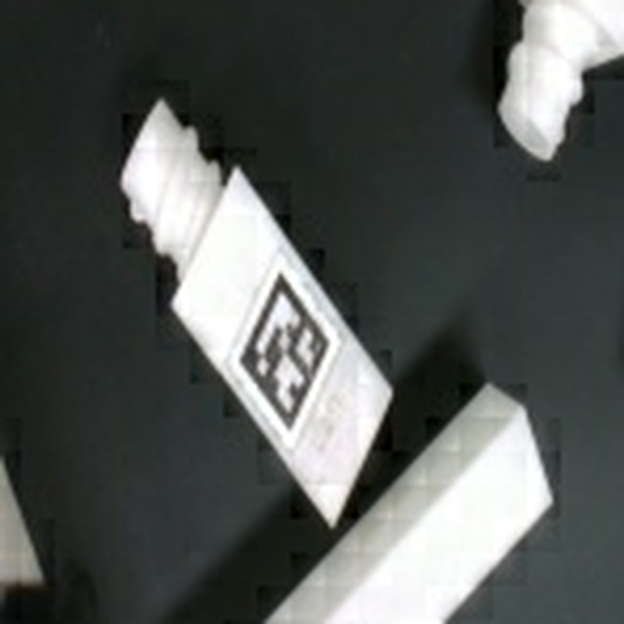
1. The white bar at pixel (381, 592) is how far from the camera?
20.7cm
2. Estimate how far from the lens the spot at (605, 111) is.
24.1cm
3. What's the 3D distance the spot at (605, 111) to the white bar at pixel (381, 592)?
12.9cm
4. What's the camera depth reading for the spot at (314, 385)?
20.2cm
5. Quick one: depth of the spot at (352, 234)?
23.2cm
6. Estimate how far from the lens the spot at (6, 166) is.
21.9cm
7. Let me know the depth of the spot at (246, 596).
23.4cm
8. Quick one: depth of the spot at (322, 529)?
23.4cm
